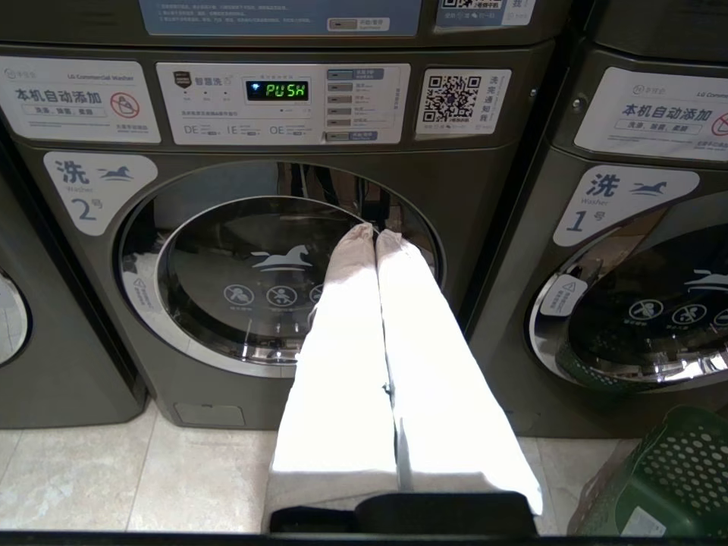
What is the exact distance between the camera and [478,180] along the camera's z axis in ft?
2.294

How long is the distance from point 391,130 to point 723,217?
490mm

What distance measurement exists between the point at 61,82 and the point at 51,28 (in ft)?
0.199

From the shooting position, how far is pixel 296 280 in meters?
0.830

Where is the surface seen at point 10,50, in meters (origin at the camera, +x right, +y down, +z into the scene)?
(-0.376, -0.237, 0.502)

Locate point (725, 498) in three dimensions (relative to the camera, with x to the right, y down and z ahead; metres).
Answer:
(0.769, 0.482, 1.102)

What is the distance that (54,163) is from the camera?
2.011 ft

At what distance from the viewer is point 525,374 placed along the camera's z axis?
1.053 m

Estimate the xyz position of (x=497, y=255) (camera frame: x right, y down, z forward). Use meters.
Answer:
(0.222, -0.028, 0.847)

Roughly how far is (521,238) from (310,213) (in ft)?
1.083

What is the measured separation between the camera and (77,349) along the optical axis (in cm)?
96.3

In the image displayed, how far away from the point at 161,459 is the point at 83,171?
0.821 meters

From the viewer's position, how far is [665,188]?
683 mm

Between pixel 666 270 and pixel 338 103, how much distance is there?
590mm

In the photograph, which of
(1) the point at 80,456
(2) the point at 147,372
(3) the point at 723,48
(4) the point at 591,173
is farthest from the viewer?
(1) the point at 80,456

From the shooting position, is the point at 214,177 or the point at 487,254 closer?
the point at 214,177

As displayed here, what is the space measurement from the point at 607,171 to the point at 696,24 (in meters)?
0.184

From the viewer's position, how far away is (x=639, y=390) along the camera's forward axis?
3.332ft

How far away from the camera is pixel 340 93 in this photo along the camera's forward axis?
567 mm

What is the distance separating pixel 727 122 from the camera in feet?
1.997

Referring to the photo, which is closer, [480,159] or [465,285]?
[480,159]

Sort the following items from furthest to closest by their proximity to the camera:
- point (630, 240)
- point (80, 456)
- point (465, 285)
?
point (80, 456), point (465, 285), point (630, 240)

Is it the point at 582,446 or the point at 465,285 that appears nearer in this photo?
the point at 465,285
